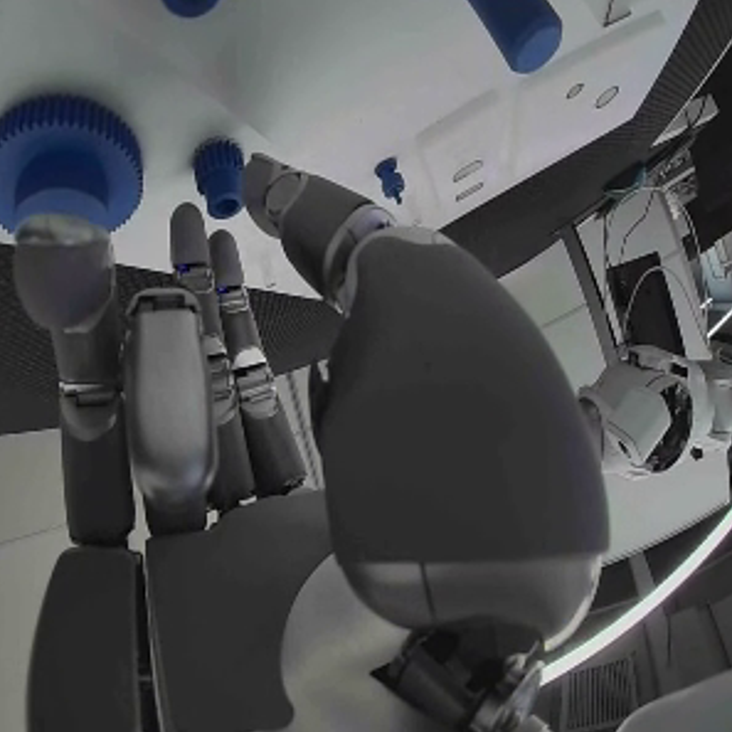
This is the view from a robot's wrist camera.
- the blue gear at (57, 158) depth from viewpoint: 6.6 centimeters
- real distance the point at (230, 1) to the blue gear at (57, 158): 6.8 centimeters
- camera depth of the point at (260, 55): 8.7 centimeters
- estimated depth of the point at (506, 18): 5.9 centimeters
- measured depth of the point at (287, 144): 13.6 centimeters
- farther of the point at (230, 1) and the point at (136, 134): the point at (136, 134)
